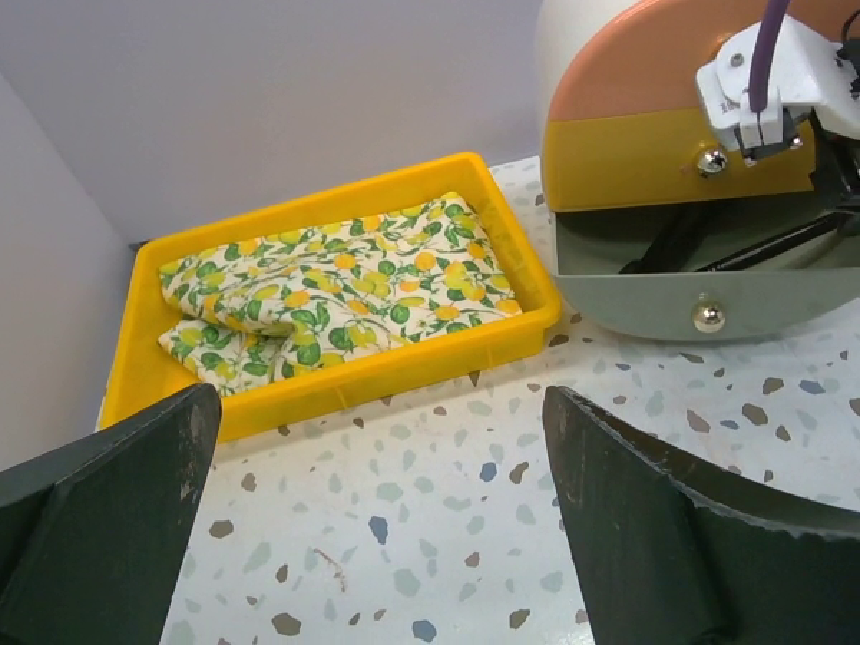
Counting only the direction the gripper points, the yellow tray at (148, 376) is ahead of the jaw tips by 208 millimeters.
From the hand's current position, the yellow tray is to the left.
